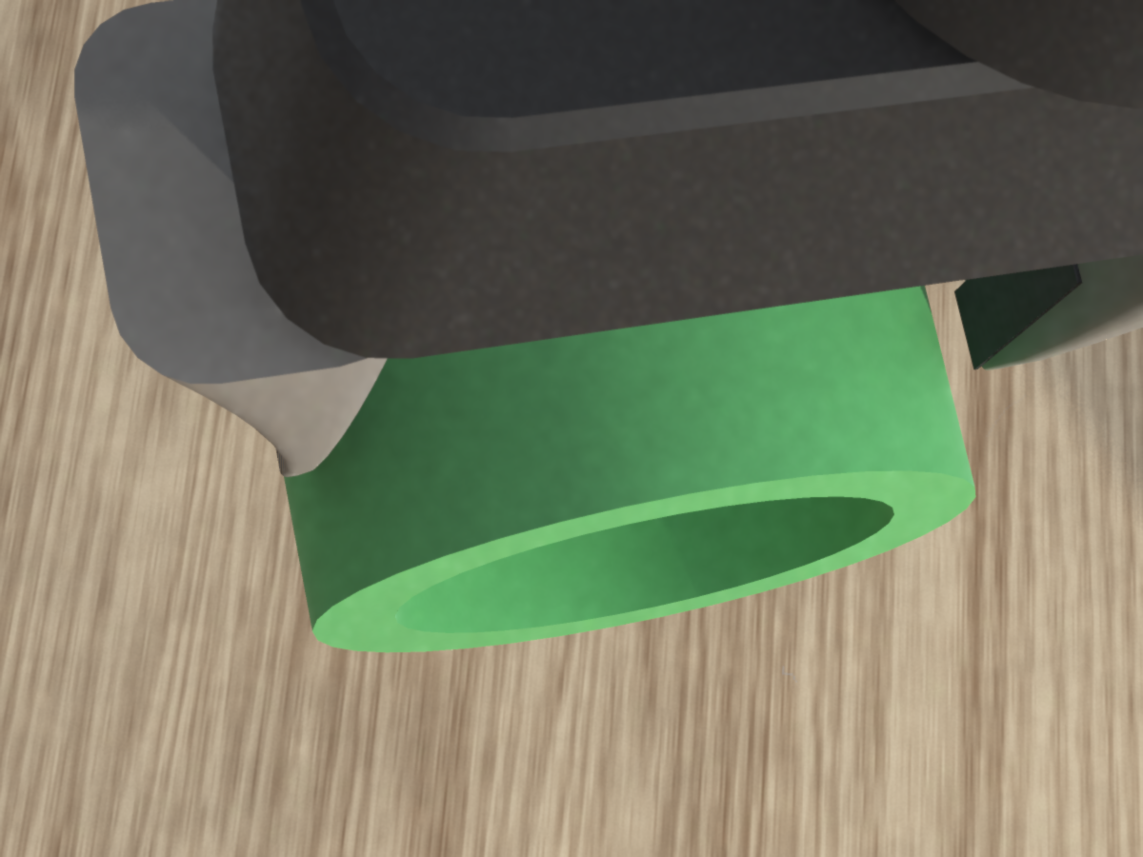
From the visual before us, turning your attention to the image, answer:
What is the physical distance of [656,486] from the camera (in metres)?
0.337

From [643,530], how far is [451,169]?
228mm

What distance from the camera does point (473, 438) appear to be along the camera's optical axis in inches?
13.51

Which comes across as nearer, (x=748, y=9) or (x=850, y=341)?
(x=748, y=9)

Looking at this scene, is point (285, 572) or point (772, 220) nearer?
point (772, 220)

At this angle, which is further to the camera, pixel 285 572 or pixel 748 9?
pixel 285 572

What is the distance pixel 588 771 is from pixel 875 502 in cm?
33.2

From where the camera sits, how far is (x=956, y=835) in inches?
28.20

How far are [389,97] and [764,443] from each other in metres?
0.153

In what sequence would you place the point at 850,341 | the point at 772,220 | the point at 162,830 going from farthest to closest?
the point at 162,830 → the point at 850,341 → the point at 772,220

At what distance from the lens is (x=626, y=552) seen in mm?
424

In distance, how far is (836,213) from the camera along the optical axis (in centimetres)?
23.2

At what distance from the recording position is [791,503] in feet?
1.361

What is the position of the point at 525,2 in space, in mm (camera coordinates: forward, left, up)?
(199, 4, 33)

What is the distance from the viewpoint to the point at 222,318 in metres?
0.255

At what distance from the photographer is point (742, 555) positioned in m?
0.419

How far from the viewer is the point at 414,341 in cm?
24.4

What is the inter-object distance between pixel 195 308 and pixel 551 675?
476 millimetres

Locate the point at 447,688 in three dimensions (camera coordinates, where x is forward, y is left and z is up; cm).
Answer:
(71.8, 3.5, -7.3)

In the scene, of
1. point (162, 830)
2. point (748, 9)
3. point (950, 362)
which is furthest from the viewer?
point (950, 362)

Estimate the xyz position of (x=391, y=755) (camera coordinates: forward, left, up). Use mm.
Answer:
(709, 49, -90)

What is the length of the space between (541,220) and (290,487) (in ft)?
0.552

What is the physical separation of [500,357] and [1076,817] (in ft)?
1.392
